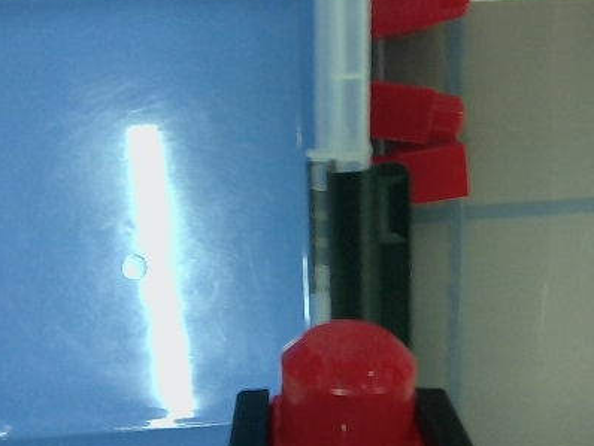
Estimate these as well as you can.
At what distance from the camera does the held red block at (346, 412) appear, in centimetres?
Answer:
12.6cm.
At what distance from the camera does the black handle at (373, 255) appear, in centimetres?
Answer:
25.8cm.
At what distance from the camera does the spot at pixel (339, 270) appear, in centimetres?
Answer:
25.7cm.
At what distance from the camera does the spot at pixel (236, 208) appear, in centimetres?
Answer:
42.9cm.
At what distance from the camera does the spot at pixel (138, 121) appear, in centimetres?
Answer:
41.3cm.
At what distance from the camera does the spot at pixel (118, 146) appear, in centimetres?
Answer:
41.6cm.
